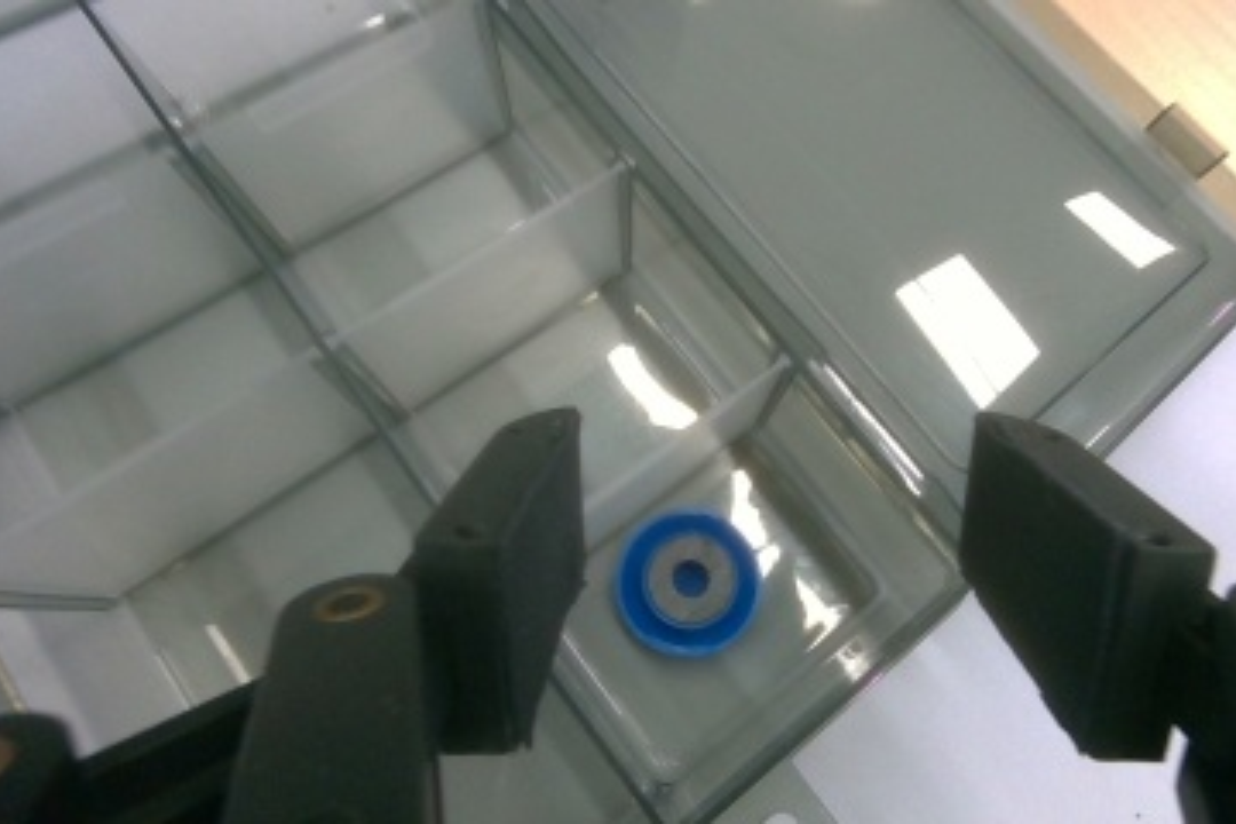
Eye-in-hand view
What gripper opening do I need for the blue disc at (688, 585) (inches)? 1.1
